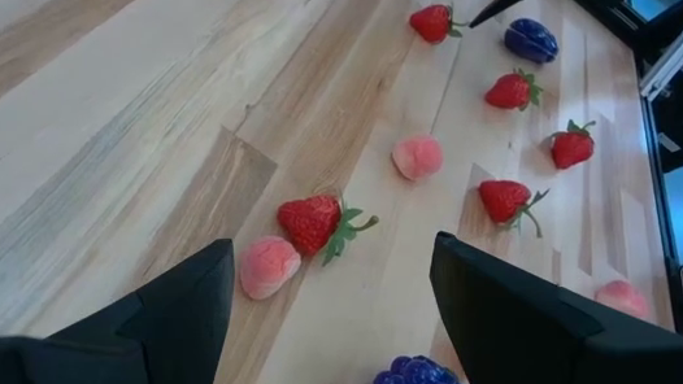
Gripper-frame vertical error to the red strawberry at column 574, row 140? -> In the gripper frame, the vertical correction needed to align with the red strawberry at column 574, row 140 is 38 mm down.
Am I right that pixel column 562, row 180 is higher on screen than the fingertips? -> Yes.
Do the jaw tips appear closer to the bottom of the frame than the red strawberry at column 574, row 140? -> Yes.
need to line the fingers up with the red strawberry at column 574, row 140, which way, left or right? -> Aligning the TCP with the red strawberry at column 574, row 140 requires a shift to the right.
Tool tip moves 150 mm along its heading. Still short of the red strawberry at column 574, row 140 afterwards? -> yes
